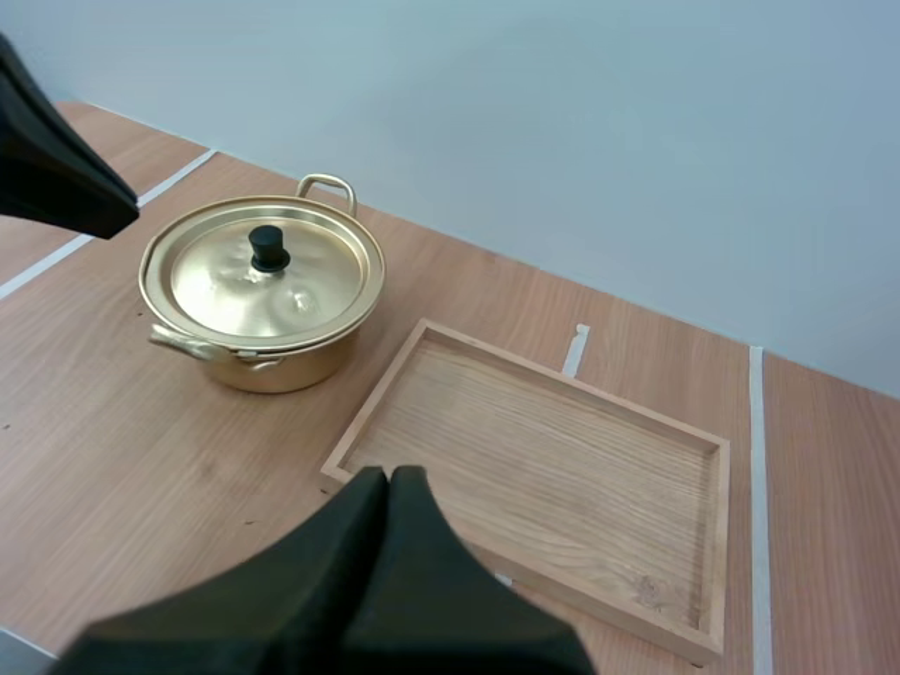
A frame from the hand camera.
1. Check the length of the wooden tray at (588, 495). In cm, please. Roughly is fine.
26
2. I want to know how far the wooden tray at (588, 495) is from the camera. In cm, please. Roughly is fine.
38
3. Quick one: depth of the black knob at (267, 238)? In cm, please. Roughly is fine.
37
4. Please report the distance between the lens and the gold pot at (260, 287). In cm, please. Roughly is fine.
38
